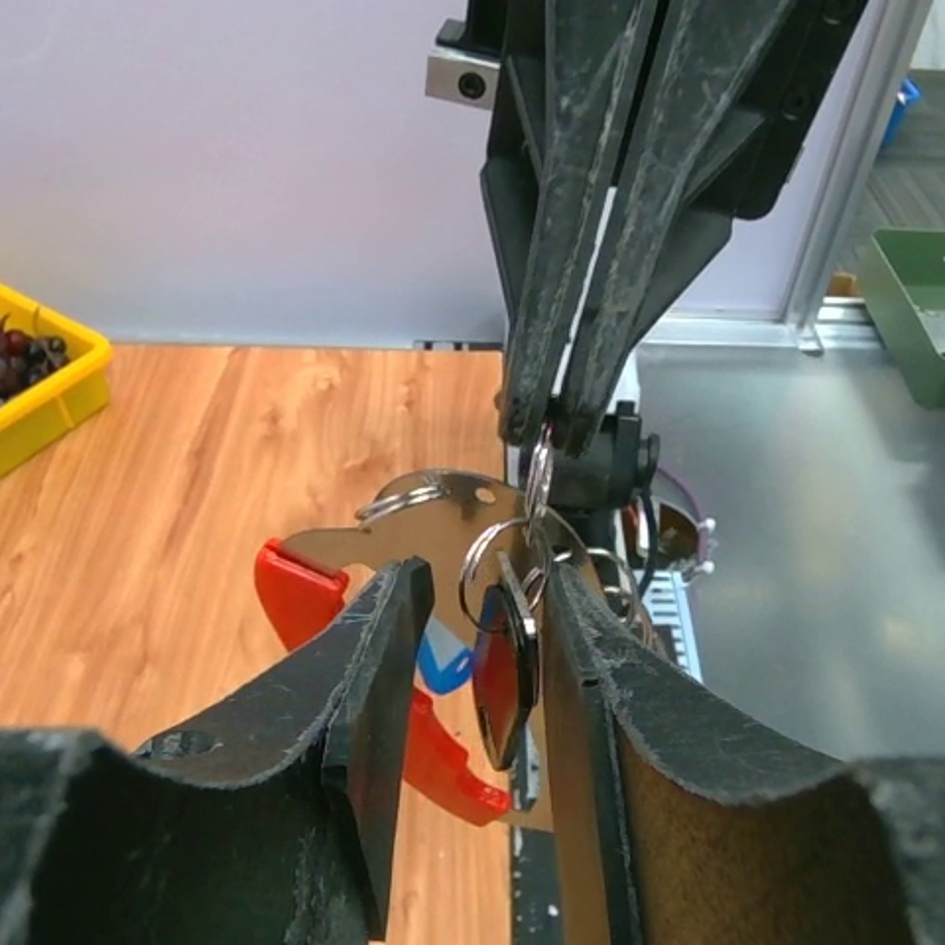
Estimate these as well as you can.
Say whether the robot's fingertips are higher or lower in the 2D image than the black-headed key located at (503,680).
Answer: higher
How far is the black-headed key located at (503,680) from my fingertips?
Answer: 2.2 centimetres
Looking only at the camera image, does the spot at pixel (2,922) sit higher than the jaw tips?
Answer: no
